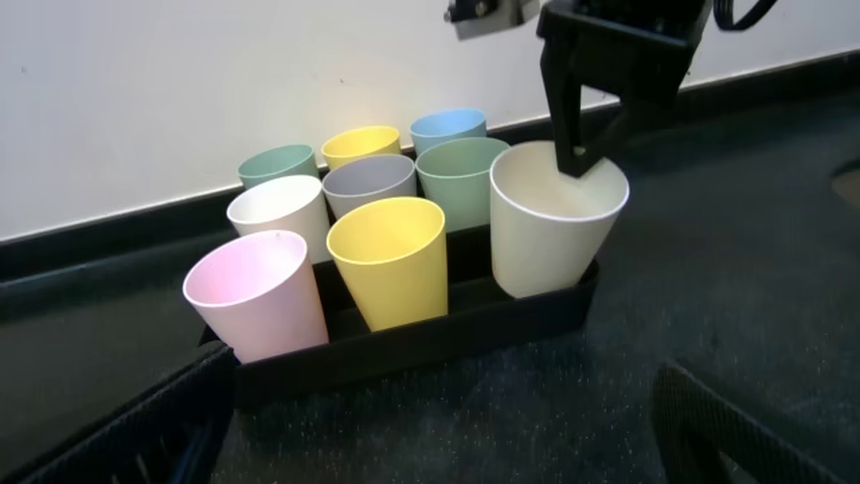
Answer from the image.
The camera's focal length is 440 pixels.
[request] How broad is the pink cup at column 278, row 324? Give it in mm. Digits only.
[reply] 66
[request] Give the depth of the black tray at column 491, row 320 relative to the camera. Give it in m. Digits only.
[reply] 0.269
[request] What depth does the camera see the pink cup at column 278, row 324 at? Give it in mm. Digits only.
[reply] 250
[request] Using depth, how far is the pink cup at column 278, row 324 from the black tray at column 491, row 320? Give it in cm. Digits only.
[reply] 12.6
